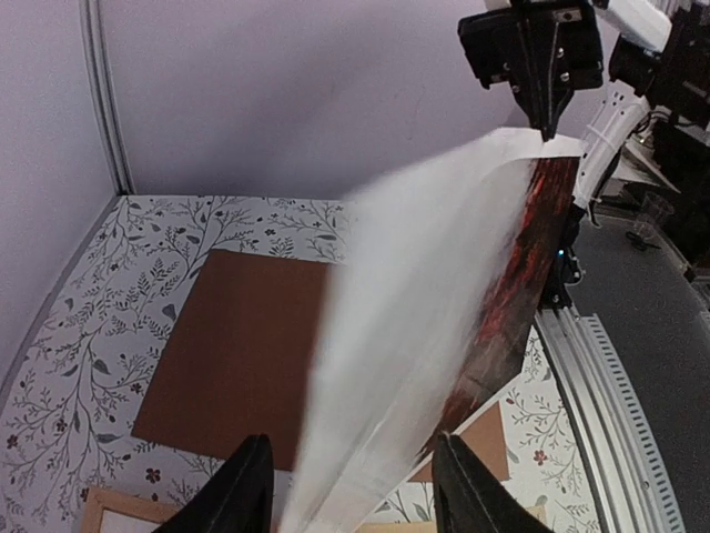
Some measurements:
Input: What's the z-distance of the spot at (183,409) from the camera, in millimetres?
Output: 361 millimetres.
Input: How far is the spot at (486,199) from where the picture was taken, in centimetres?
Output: 17.7 centimetres from the camera.
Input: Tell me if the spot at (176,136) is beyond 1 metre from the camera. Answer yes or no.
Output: No.
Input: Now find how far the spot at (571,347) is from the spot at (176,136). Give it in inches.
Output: roughly 29.4 inches
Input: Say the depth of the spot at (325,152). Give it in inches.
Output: Looks like 26.1 inches.
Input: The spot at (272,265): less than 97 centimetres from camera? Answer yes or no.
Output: Yes.
